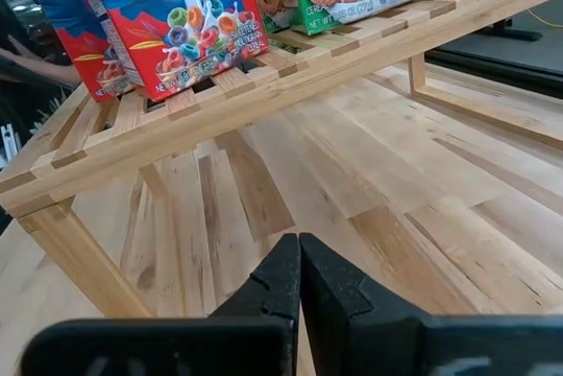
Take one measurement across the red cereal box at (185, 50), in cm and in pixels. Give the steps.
Real size ≈ 7.6 cm
Opposite edges: (117, 50), (265, 50)
Apparent size = 265 - 117 = 148 px
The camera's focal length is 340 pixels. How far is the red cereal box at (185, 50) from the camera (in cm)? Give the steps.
Distance from the camera = focal length * real size / apparent size = 340 * 7.6 / 148 = 17.5 cm
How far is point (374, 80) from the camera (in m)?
0.563
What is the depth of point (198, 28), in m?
0.165
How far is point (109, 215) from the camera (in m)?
0.451
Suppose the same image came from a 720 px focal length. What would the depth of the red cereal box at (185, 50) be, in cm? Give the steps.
Distance from the camera = focal length * real size / apparent size = 720 * 7.6 / 148 = 37.0 cm
